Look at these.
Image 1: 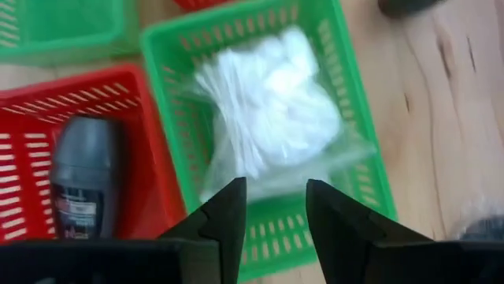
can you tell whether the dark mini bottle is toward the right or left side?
Left
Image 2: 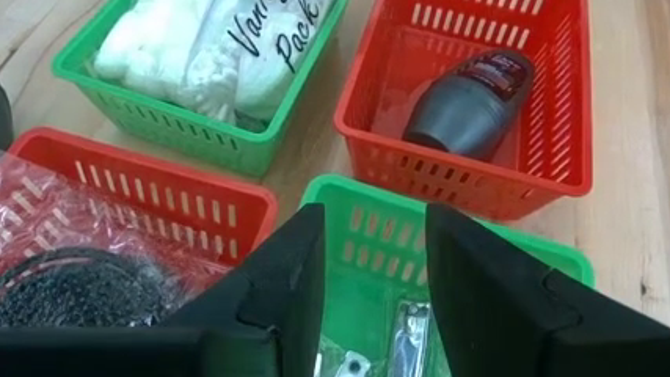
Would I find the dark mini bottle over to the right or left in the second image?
Right
